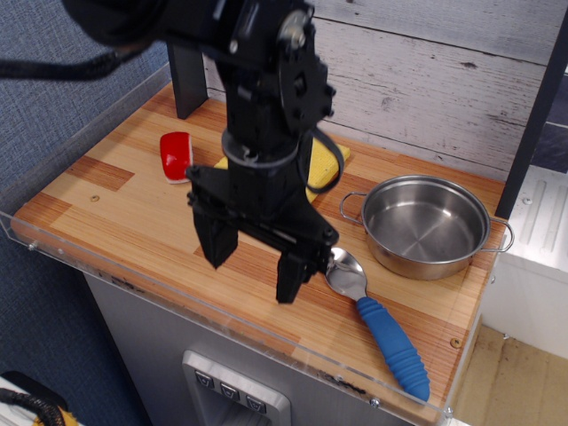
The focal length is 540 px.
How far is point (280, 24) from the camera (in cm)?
21.5
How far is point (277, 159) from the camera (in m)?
0.269
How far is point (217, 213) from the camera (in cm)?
33.5
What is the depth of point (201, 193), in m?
0.332
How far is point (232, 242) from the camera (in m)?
0.372
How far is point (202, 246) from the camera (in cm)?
35.2
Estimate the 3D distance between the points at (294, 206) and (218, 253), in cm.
7.7
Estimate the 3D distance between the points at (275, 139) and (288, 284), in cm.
9.6
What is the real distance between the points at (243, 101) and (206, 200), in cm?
9.2
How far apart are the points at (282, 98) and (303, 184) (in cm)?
9.2
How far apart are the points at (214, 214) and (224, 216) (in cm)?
0.7
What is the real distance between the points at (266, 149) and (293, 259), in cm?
7.0
